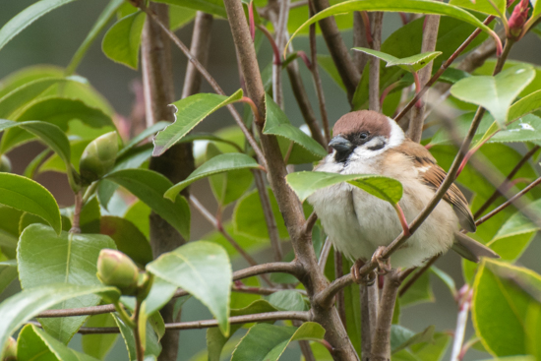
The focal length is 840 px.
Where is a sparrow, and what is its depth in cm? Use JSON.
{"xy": [377, 214], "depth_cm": 50.6}
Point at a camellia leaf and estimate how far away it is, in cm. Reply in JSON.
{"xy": [60, 269], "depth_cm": 43.5}
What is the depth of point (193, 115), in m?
0.418
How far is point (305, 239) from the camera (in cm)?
45.3
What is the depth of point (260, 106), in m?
0.449
